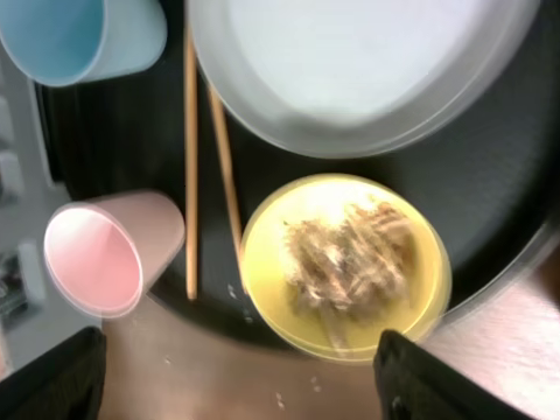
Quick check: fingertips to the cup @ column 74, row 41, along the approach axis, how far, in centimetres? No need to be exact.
roughly 19 centimetres

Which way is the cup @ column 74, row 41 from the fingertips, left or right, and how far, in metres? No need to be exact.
left 0.11 metres

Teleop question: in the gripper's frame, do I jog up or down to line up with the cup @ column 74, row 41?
up

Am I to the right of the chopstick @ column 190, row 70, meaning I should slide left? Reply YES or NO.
YES

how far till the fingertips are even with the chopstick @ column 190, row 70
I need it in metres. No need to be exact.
roughly 0.22 metres

